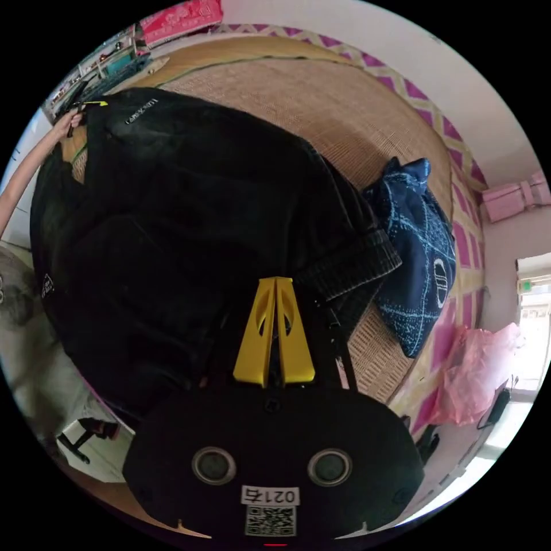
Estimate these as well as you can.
Is there a dark blue patterned cloth in this image? (Y/N)
Answer:
Y
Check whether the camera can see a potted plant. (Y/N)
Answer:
N
depth of the spot at pixel [266, 166]
Answer:
0.195 m
What depth would a depth sensor at the camera report for the spot at pixel [398, 266]?
Answer:
0.204 m
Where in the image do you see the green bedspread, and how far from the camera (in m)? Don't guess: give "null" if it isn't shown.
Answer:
null
